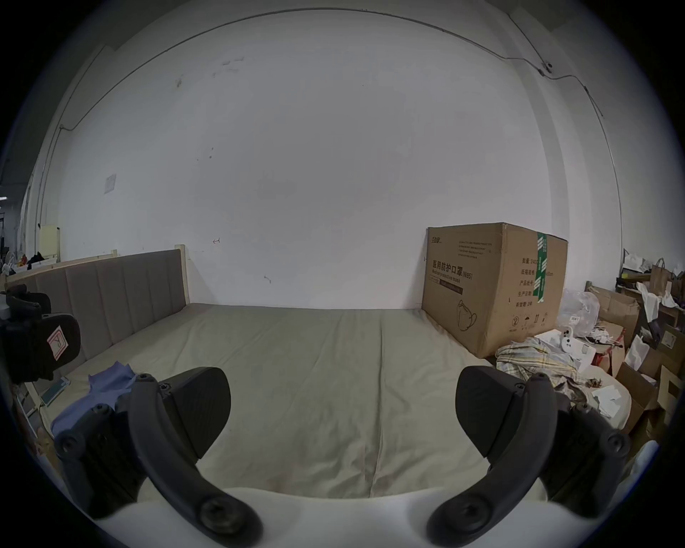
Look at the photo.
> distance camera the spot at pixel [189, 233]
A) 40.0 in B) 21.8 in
A)
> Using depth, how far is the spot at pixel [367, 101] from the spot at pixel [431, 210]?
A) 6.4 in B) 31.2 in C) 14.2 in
B)
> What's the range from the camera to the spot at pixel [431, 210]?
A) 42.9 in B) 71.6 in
A)
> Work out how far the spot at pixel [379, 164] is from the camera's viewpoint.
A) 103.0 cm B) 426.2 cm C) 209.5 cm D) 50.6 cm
A)
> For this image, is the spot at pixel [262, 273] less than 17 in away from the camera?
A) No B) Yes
A)
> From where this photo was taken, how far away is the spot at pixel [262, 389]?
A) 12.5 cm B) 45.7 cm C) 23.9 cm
B)
